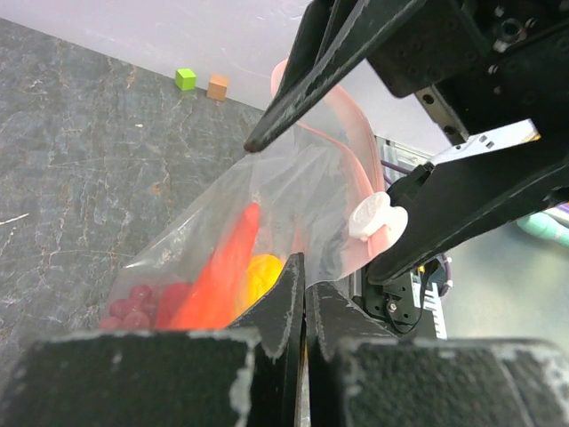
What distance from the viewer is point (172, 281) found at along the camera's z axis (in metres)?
0.407

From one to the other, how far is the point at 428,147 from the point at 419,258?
656 millimetres

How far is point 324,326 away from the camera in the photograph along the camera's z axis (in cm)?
7.8

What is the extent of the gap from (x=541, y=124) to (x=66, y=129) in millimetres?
538

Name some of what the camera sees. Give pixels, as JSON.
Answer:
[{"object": "slider", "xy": [377, 216]}, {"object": "orange carrot", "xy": [226, 268]}]

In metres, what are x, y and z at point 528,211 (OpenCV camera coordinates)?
(0.095, -0.001, 0.142)

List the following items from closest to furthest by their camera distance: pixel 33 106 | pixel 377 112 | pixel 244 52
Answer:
pixel 33 106, pixel 244 52, pixel 377 112

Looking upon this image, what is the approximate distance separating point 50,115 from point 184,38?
0.838 feet

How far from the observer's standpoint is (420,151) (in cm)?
75.5

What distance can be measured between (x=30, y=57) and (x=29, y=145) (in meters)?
0.197

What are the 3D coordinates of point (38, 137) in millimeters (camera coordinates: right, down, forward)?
(-302, -94, 492)

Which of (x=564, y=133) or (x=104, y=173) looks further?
(x=104, y=173)

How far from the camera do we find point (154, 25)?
649 millimetres

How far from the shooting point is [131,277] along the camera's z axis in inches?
15.82

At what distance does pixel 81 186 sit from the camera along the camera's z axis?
0.463 meters

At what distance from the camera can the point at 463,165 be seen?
0.175 meters

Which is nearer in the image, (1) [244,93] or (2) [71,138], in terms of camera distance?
(2) [71,138]

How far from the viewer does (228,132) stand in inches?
24.19
